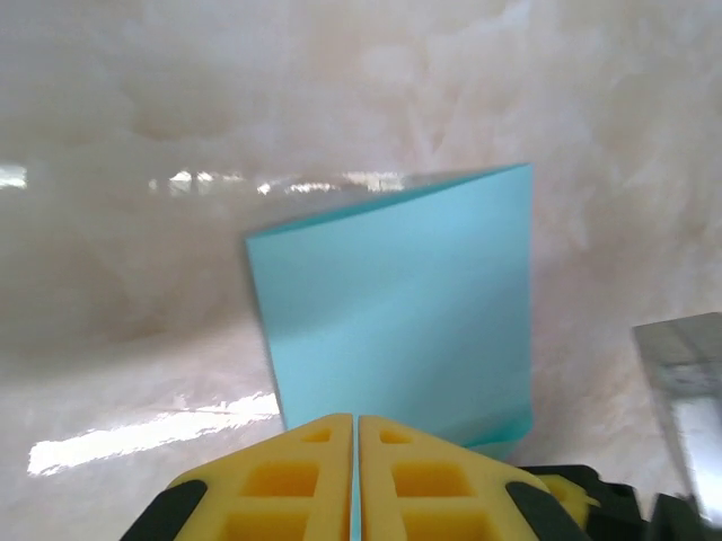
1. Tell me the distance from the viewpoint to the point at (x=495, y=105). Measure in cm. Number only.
12.9
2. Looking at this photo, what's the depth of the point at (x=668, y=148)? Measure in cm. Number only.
17.5
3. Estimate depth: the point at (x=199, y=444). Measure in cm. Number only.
11.5
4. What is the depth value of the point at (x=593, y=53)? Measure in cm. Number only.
14.1
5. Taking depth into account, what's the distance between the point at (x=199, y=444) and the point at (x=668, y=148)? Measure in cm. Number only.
20.0
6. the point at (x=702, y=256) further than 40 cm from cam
no
